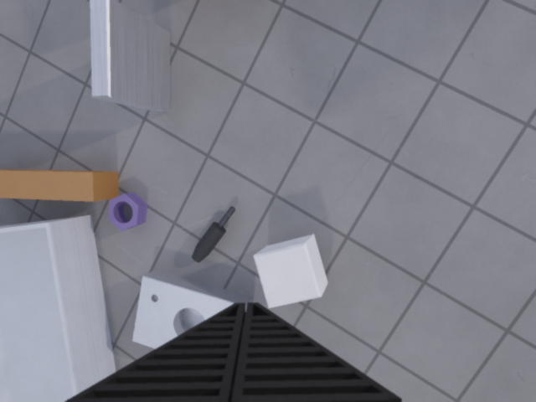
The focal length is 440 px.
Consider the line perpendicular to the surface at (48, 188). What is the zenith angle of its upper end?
0 degrees
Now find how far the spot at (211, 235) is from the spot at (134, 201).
5 centimeters
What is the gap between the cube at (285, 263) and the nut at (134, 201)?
8 centimeters
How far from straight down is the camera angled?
16 degrees
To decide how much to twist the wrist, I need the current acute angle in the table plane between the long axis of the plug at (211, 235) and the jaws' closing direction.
51 degrees
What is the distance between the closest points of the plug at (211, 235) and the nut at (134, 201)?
4 centimeters
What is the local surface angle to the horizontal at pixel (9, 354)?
0 degrees
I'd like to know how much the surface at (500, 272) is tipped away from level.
0 degrees
